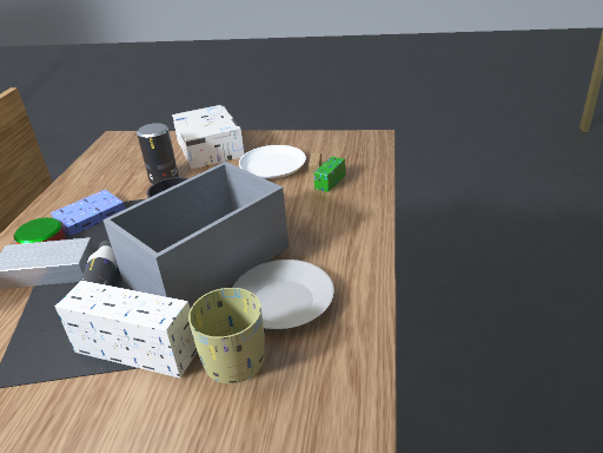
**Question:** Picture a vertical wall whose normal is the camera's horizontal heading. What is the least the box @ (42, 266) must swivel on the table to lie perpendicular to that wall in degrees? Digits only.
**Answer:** 89

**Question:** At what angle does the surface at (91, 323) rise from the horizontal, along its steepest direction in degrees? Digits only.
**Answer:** 90

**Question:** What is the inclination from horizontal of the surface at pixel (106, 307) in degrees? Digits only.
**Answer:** 0

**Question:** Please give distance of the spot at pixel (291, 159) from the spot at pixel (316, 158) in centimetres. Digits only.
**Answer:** 8.4

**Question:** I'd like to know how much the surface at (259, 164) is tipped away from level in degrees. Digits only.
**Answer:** 1

